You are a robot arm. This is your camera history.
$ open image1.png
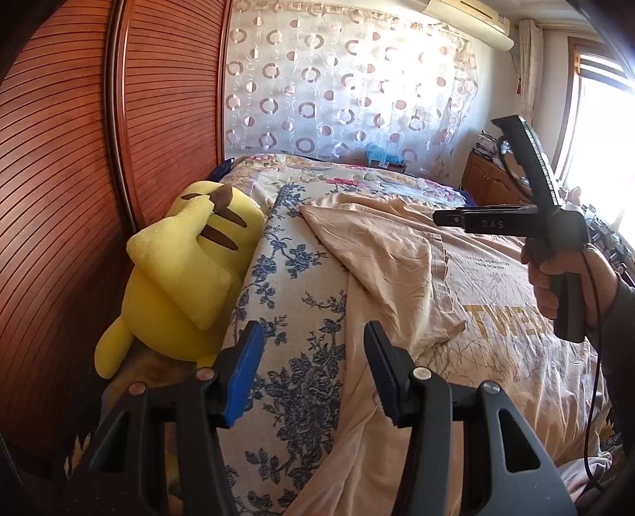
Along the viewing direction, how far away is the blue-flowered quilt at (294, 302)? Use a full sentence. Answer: The camera is separated from the blue-flowered quilt at (294, 302) by 20.7cm.
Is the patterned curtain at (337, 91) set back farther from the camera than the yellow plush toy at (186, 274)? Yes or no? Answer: yes
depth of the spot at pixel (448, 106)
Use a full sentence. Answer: The distance from the camera to the spot at pixel (448, 106) is 154.7cm.
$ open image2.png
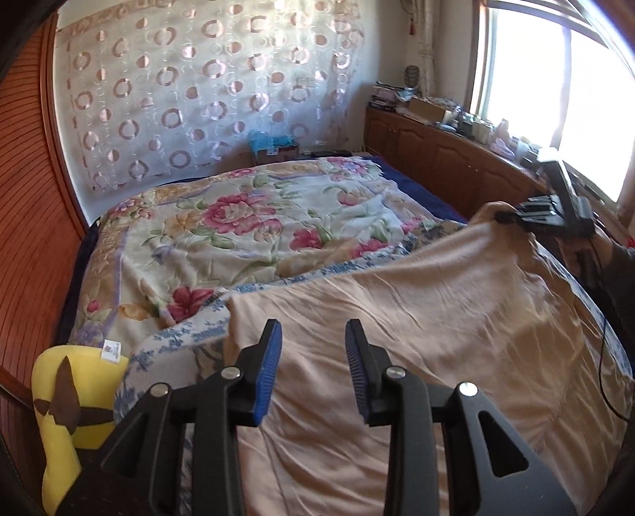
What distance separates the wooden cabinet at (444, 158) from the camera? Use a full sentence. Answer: From where the picture was taken, the wooden cabinet at (444, 158) is about 134.7cm away.
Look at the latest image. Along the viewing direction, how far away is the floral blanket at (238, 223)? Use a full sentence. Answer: The camera depth at the floral blanket at (238, 223) is 78.9cm.
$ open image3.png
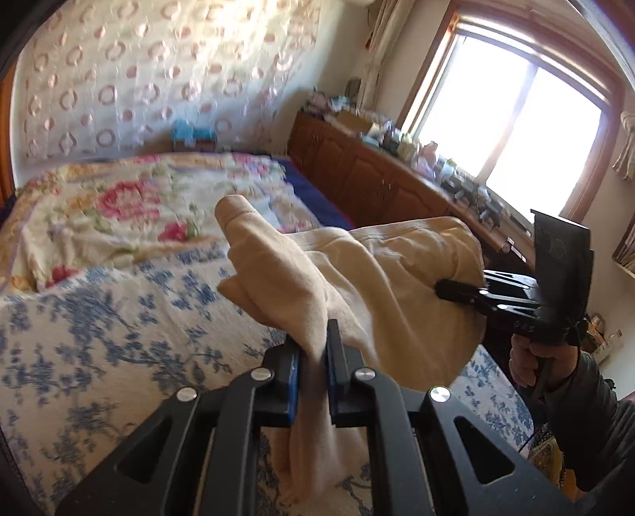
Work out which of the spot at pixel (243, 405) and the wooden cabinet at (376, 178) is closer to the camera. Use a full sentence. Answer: For the spot at pixel (243, 405) versus the wooden cabinet at (376, 178), closer to the camera is the spot at pixel (243, 405).
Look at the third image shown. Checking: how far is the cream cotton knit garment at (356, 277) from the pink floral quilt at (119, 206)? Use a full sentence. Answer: The cream cotton knit garment at (356, 277) and the pink floral quilt at (119, 206) sit about 86.1cm from each other.
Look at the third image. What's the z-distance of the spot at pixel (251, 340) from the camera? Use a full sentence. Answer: The spot at pixel (251, 340) has a depth from the camera of 21.1cm.
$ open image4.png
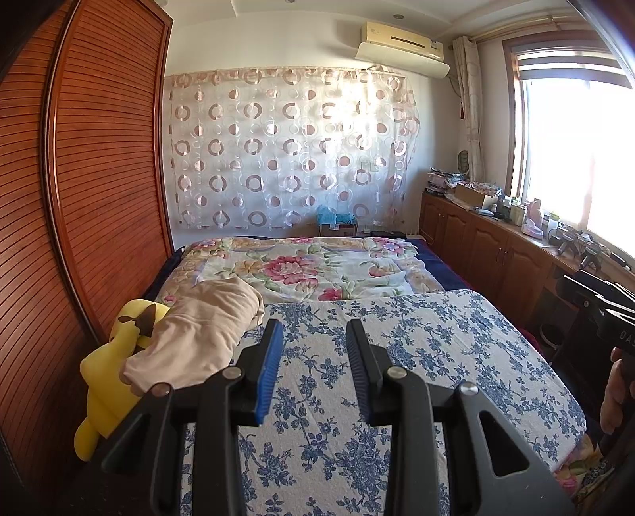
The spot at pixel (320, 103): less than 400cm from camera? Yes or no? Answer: yes
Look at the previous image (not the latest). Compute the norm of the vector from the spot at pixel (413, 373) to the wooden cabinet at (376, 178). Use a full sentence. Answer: A straight line from the spot at pixel (413, 373) to the wooden cabinet at (376, 178) would be 143.2cm long.
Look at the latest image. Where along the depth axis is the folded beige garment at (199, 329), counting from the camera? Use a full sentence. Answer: Seen from the camera, the folded beige garment at (199, 329) lies at a depth of 33.1cm.
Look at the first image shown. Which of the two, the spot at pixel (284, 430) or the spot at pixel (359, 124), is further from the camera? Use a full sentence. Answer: For the spot at pixel (284, 430) versus the spot at pixel (359, 124), the deeper object is the spot at pixel (359, 124).
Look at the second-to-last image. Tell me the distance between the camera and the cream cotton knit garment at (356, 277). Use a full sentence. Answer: The image puts the cream cotton knit garment at (356, 277) at a depth of 19.4cm.
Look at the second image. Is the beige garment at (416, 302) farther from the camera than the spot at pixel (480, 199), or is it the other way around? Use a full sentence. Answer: Of the two, the beige garment at (416, 302) and the spot at pixel (480, 199), the farther is the spot at pixel (480, 199).
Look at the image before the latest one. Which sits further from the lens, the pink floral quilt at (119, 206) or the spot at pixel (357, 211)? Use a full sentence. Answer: Seen from the camera, of the spot at pixel (357, 211) and the pink floral quilt at (119, 206) the further one is the spot at pixel (357, 211).
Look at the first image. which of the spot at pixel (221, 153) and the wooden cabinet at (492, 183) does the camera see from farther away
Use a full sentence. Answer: Out of the spot at pixel (221, 153) and the wooden cabinet at (492, 183), the one further from the camera is the wooden cabinet at (492, 183).
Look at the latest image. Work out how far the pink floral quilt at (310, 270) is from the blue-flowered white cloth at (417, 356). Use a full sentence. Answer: As the crow flies, the pink floral quilt at (310, 270) to the blue-flowered white cloth at (417, 356) is 87.1cm.
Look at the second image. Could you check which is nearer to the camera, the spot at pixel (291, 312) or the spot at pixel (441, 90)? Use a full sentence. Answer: In the depth comparison of the spot at pixel (291, 312) and the spot at pixel (441, 90), the closer one is the spot at pixel (291, 312).
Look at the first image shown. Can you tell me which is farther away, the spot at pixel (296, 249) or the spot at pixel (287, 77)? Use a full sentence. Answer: Of the spot at pixel (296, 249) and the spot at pixel (287, 77), the camera is farther from the spot at pixel (287, 77).
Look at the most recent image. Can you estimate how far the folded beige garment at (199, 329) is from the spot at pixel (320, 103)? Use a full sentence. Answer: Taking depth into account, the spot at pixel (320, 103) and the folded beige garment at (199, 329) are 199.0cm apart.
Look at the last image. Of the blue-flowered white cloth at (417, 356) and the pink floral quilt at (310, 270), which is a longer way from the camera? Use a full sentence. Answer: Between the blue-flowered white cloth at (417, 356) and the pink floral quilt at (310, 270), the object deeper in the scene is the pink floral quilt.
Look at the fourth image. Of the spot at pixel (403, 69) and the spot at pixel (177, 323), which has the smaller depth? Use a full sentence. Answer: Of the spot at pixel (177, 323) and the spot at pixel (403, 69), the one nearer the lens is the spot at pixel (177, 323).
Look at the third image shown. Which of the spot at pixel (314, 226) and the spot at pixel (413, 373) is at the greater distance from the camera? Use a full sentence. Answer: Of the spot at pixel (314, 226) and the spot at pixel (413, 373), the one farther from the camera is the spot at pixel (314, 226).
